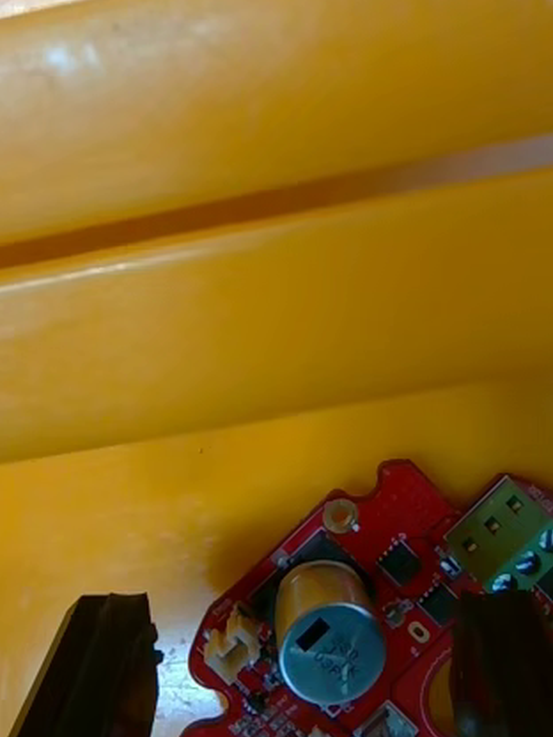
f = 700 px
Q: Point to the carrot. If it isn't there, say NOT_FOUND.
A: NOT_FOUND
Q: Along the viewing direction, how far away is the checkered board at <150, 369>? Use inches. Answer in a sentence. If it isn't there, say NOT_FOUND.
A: NOT_FOUND
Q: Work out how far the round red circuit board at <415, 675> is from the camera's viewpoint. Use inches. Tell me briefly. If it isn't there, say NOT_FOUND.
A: Depth: 5.0 in.
